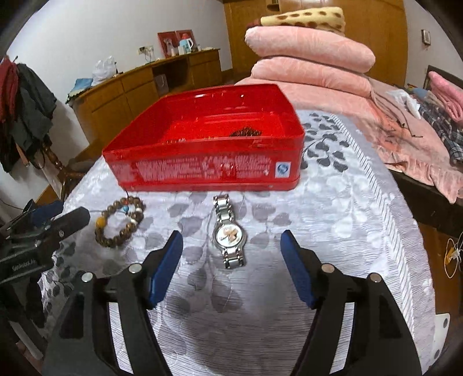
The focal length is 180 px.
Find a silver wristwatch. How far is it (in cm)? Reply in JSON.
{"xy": [229, 235], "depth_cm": 15.7}
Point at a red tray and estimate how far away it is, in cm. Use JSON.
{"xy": [179, 145], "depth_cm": 16.4}
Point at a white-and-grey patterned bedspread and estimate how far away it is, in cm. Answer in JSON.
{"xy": [243, 320], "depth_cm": 10.9}
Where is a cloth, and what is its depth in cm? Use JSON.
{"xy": [278, 68], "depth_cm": 69.4}
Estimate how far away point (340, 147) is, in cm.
24.3
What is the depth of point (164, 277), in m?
0.077
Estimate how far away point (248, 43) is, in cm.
68.1
